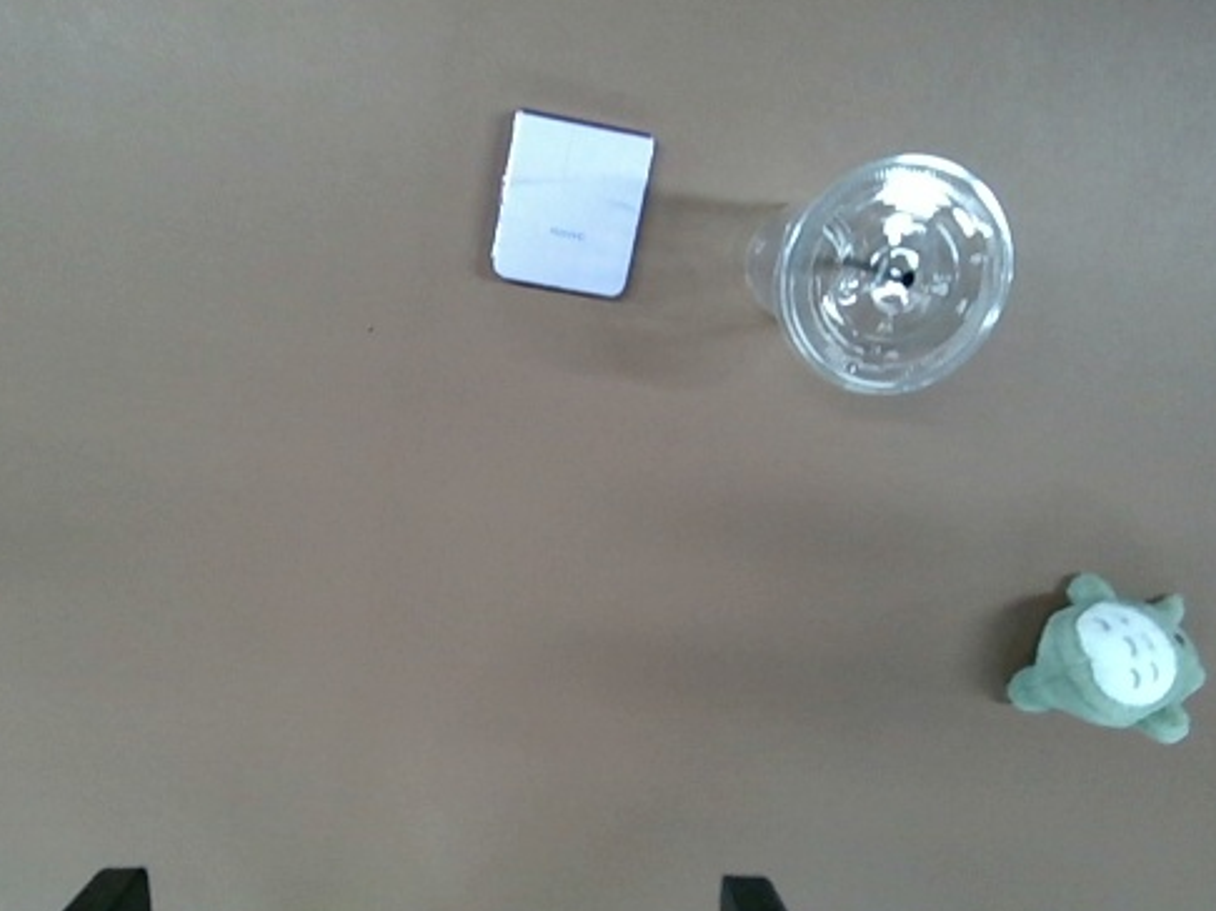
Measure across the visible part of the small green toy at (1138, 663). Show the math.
True size ≈ 9.3 cm
Opposite edges: (1043, 637), (1202, 681)
Size in pixels = √((1202 − 1043)² + (681 − 637)²) = 165 px
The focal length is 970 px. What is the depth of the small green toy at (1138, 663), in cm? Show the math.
Depth = focal length × true size / size in pixels = 970 × 9.3 / 165 = 54.7 cm
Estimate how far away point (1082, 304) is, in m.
0.551
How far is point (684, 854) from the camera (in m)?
0.670
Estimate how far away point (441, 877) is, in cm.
67.3
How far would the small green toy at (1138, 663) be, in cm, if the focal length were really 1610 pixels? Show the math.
Depth = focal length × true size / size in pixels = 1610 × 9.3 / 165 = 90.7 cm
